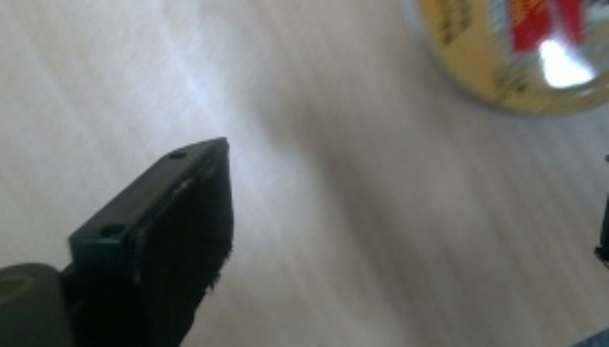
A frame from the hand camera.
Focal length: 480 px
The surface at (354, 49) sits 13 cm from the camera.
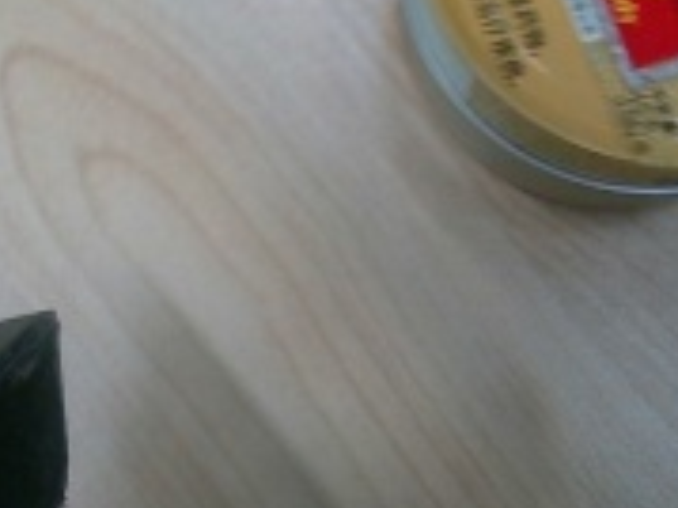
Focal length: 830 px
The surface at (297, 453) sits 12 cm from the camera.
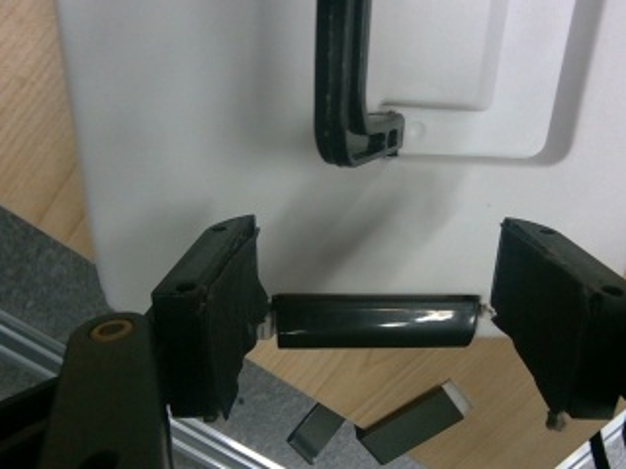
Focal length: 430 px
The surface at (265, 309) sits 13 cm from the camera.
